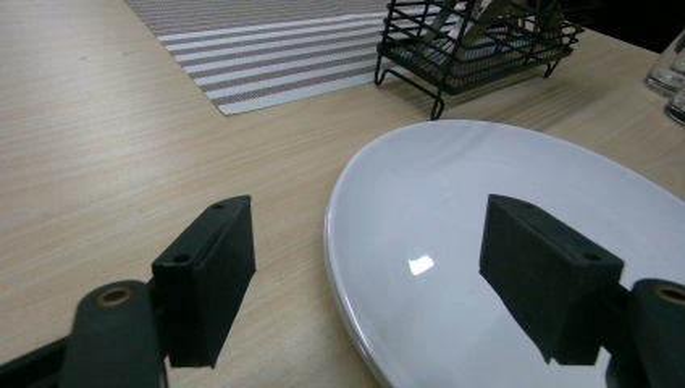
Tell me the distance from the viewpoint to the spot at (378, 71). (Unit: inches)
The spot at (378, 71) sits about 12.5 in away.

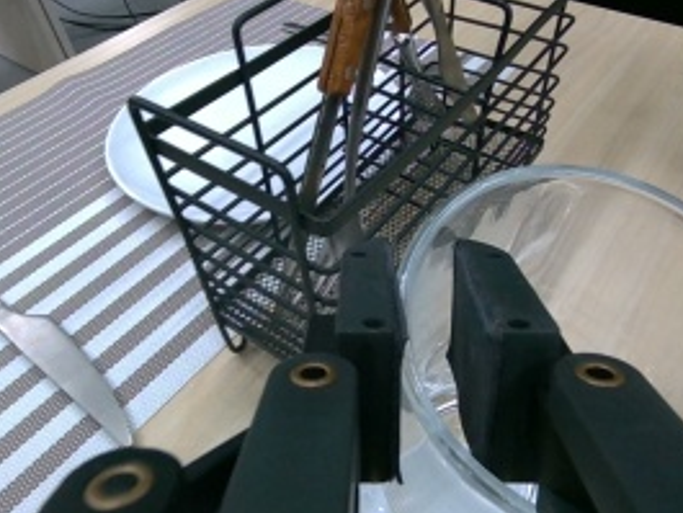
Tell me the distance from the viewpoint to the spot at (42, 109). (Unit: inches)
The spot at (42, 109) sits about 17.7 in away.

